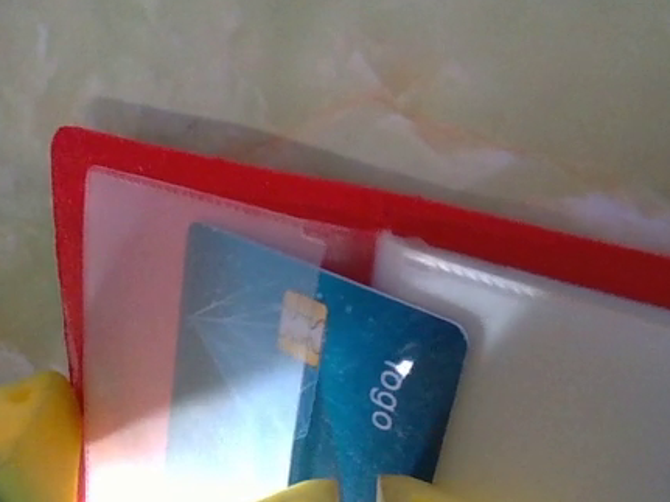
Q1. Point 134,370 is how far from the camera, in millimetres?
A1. approximately 128 millimetres

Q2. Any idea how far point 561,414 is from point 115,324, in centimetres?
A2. approximately 9.1 centimetres

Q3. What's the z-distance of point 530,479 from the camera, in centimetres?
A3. approximately 8.6 centimetres

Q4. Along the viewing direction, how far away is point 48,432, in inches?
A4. approximately 4.8 inches

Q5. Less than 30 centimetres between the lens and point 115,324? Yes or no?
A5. yes

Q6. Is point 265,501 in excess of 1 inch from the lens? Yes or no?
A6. yes

